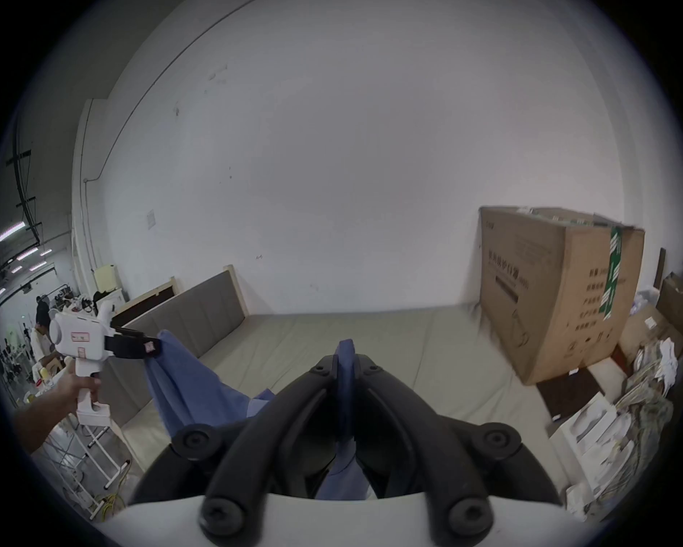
The actual distance between pixel (420, 287) and pixel (392, 301) is close to 0.171 m.
Pixel (458, 265) is at a depth of 0.931 m.
Pixel (458, 265) and pixel (231, 291) sit about 1.377 m from each other.
Looking through the camera, pixel (231, 291) is about 1.254 m away.
The nearer to the camera, of pixel (505, 163) and pixel (247, 271), is pixel (505, 163).
Pixel (420, 287) appears at a camera distance of 1.020 m.
Pixel (392, 301) is more remote from the camera than pixel (376, 401) by 1.015 m.
The actual distance between pixel (247, 271) and pixel (505, 163) is close to 1.616 m.
